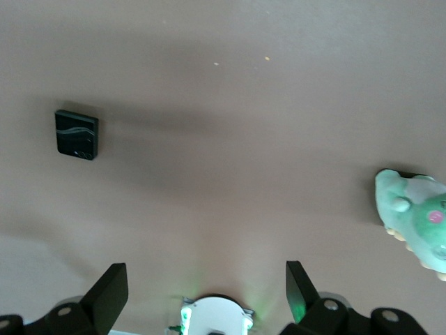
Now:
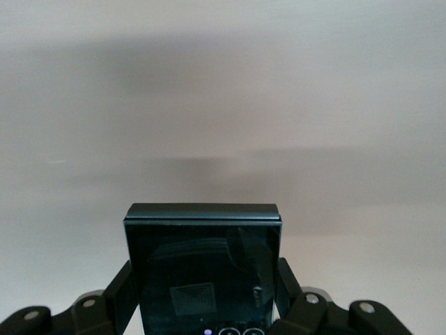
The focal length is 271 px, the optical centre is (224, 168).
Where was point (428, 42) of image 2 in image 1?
[276, 103]
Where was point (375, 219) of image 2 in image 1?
[254, 175]
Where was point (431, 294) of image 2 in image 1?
[279, 224]
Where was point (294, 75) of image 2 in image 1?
[226, 102]
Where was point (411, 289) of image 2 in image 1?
[270, 219]
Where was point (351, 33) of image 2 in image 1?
[249, 92]
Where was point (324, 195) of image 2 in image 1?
[232, 157]
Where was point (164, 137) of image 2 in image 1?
[168, 114]
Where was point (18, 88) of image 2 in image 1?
[112, 78]
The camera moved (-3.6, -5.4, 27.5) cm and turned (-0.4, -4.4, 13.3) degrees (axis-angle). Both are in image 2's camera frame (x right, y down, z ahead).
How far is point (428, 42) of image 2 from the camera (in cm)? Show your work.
In image 1: (276, 103)
Lens distortion: small
Corrected for the turn = (276, 103) rotated by (0.4, 4.4, -13.3) degrees = (281, 87)
Parallax in x = 281 - 428 = -147 px
Pixels from centre = 281 - 224 = 57 px
Depth = (focal length * move right - pixels from centre * move ahead) / parallax = (271 * (-3.6) - 57 * 27.5) / (-147) = (-975.6 - 1567.5) / (-147) = -2543.1 / (-147) = 17.3 cm
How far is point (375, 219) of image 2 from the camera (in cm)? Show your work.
In image 1: (254, 175)
Lens distortion: small
Corrected for the turn = (254, 175) rotated by (0.4, 4.4, -13.3) degrees = (276, 164)
Parallax in x = 276 - 375 = -99 px
Pixels from centre = 276 - 224 = 52 px
Depth = (focal length * move right - pixels from centre * move ahead) / parallax = (271 * (-3.6) - 52 * 27.5) / (-99) = (-975.6 - 1430) / (-99) = -2405.6 / (-99) = 24.3 cm
